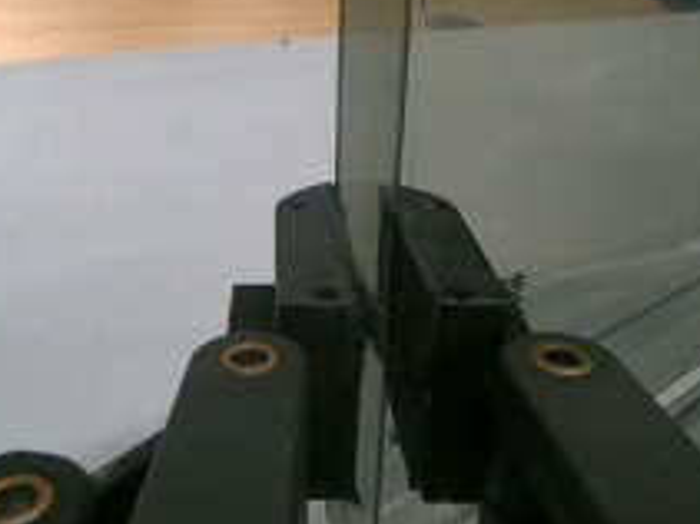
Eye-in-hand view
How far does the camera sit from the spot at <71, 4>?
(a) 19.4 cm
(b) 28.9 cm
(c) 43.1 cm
(b)
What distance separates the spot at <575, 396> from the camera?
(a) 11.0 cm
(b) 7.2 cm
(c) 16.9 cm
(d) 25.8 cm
(b)
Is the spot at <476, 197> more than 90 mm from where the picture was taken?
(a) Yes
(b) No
(a)
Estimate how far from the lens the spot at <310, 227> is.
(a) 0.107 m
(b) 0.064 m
(a)
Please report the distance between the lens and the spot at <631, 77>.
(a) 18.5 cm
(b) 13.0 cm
(a)
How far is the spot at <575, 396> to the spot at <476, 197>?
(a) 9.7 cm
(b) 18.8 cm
(a)
